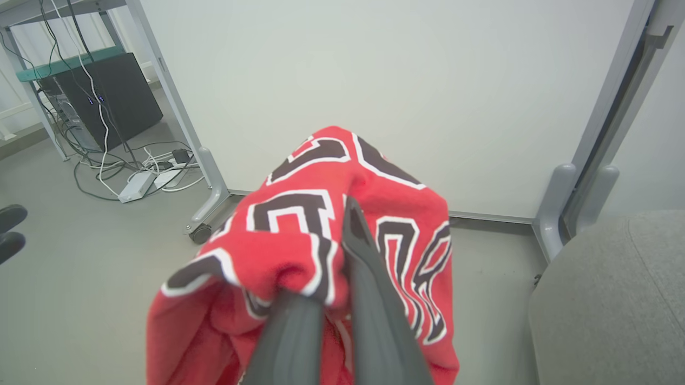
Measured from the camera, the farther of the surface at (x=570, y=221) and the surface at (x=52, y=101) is the surface at (x=52, y=101).
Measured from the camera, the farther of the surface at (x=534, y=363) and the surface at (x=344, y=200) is the surface at (x=534, y=363).
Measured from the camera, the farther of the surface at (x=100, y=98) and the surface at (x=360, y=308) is the surface at (x=100, y=98).
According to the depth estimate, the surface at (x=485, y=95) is 515 mm from the camera.
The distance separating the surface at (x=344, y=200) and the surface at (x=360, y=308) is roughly 33 mm.
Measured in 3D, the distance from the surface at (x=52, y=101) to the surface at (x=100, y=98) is 216 mm.
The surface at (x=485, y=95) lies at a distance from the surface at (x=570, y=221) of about 388 mm.
